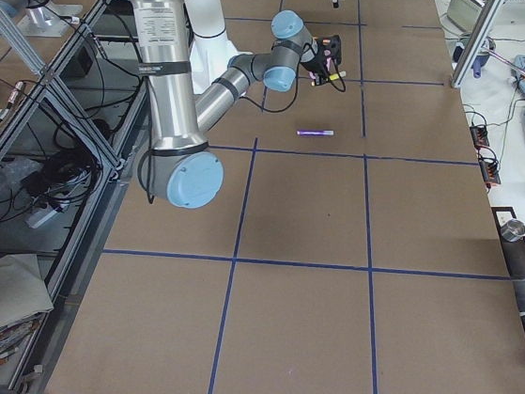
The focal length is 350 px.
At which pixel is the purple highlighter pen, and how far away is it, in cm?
(301, 132), 129.7 cm
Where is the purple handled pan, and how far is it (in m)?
(482, 60), 1.615 m
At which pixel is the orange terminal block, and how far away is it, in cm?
(488, 167), 128.8 cm
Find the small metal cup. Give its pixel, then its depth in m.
(513, 230), 1.089 m
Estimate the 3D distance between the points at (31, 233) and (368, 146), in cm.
183.8
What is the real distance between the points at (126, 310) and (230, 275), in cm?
28.9
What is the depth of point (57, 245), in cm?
179.9
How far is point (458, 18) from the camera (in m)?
1.819
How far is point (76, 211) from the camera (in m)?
1.931
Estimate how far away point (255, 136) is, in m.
1.297
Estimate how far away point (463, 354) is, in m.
0.884
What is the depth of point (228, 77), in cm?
92.6
